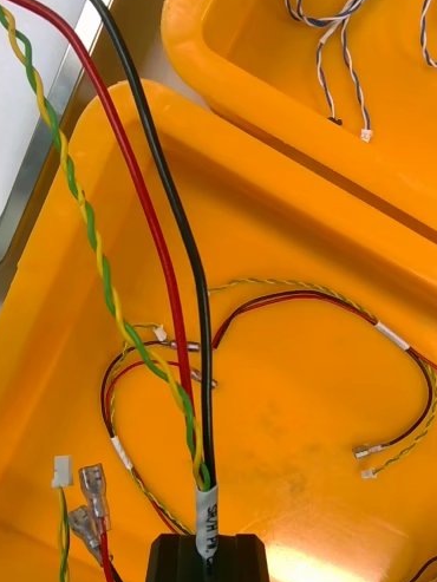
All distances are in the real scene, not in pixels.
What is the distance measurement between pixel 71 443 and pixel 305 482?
5.88 inches

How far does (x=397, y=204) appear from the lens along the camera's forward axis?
7.41 inches

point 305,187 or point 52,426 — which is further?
point 52,426

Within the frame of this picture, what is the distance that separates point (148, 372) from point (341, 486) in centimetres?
14.0

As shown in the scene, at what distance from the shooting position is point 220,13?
190 millimetres

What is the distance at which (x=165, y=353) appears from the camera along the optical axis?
0.270 meters

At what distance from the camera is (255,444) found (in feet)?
0.921

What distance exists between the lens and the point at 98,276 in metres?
0.265

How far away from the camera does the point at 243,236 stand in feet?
0.842

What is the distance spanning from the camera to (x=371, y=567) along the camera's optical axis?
29.5 cm

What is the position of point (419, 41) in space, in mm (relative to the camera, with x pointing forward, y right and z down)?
(234, 97, -120)

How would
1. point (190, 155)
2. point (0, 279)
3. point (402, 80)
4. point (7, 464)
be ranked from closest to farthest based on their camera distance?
point (190, 155), point (402, 80), point (0, 279), point (7, 464)

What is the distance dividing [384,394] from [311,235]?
0.340 feet

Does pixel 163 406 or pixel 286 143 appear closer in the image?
pixel 286 143

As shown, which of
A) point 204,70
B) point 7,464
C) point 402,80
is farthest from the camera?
point 7,464

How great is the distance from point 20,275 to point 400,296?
196mm

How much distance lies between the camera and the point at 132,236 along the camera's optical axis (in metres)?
0.259

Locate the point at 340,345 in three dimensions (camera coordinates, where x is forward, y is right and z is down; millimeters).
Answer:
(266, 70, 31)

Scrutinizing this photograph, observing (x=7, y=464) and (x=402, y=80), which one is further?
(x=7, y=464)

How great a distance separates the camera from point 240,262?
25.9 cm

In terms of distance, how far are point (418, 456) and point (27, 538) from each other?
262 millimetres

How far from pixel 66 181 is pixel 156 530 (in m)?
0.230

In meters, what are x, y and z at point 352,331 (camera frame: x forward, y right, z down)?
(0.264, 0.076, 0.023)
